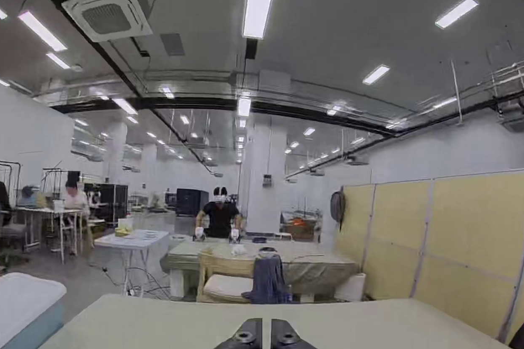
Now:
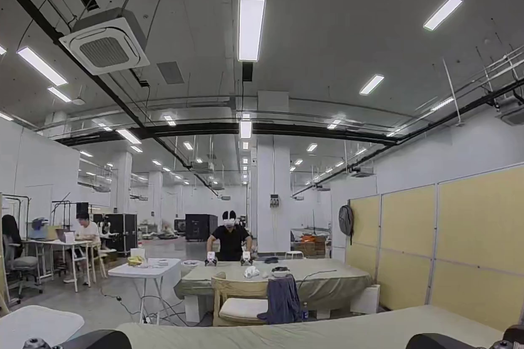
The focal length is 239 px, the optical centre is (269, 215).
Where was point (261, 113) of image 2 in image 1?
[261, 92]
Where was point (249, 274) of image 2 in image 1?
[236, 252]
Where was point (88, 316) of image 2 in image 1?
[72, 286]
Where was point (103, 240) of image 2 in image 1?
[93, 210]
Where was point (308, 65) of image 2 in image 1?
[314, 48]
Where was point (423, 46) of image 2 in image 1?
[432, 43]
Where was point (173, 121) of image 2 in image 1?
[171, 94]
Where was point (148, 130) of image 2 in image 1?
[146, 101]
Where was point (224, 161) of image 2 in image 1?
[220, 138]
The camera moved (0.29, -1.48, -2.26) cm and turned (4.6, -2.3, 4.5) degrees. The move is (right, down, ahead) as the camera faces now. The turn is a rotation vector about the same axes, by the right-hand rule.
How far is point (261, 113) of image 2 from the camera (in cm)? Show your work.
In image 1: (261, 92)
Lens distortion: too large to triangulate
Depth ≈ 707.9 cm
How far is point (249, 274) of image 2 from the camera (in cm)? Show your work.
In image 1: (236, 252)
Lens distortion: small
Corrected for the turn = (236, 252) rotated by (-4.6, 2.3, -4.5) degrees = (249, 274)
Parallax in x = 249 - 249 = 0 px, too small to triangulate
Depth ≈ 241.5 cm
